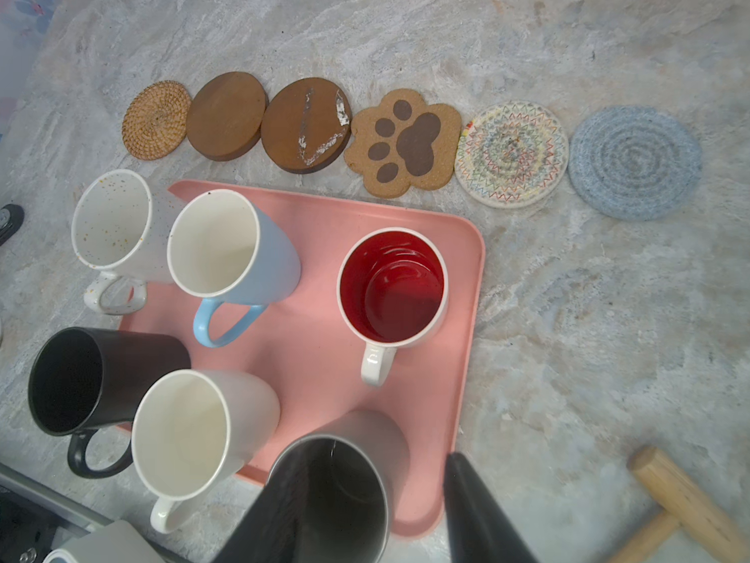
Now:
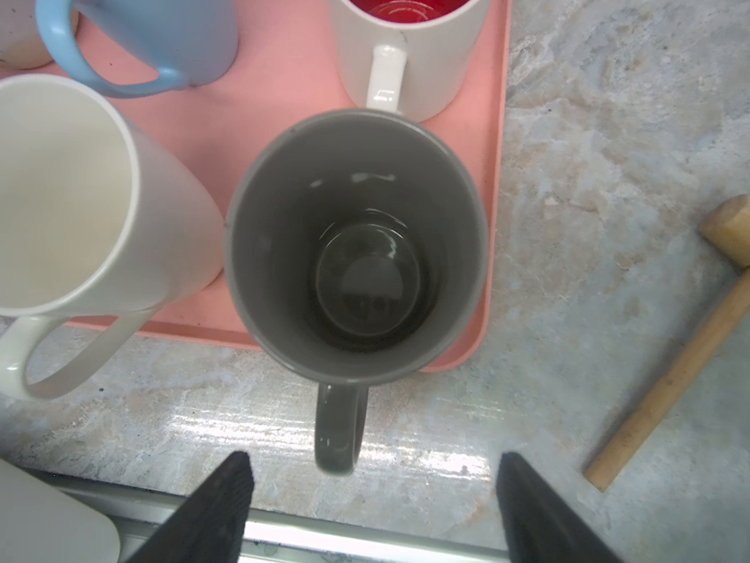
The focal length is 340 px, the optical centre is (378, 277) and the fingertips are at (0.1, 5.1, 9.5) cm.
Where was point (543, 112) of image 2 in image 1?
[506, 344]
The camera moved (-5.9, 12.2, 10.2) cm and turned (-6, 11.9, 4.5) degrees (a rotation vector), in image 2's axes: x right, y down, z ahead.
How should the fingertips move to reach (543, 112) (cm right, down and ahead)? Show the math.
Same point in image 1: (506, 344)
Lens distortion: small, but non-square pixels can throw off triangulation
Depth by eye ≈ 23.2 cm
Right of the camera ≈ 11.3 cm
Down from the camera ≈ -10.6 cm
Offset = (right, down, depth) - fingertips = (11.3, -10.6, 23.2) - (0.1, 5.1, 9.5) = (11.2, -15.7, 13.7) cm
Is that point where the fingertips would close? no
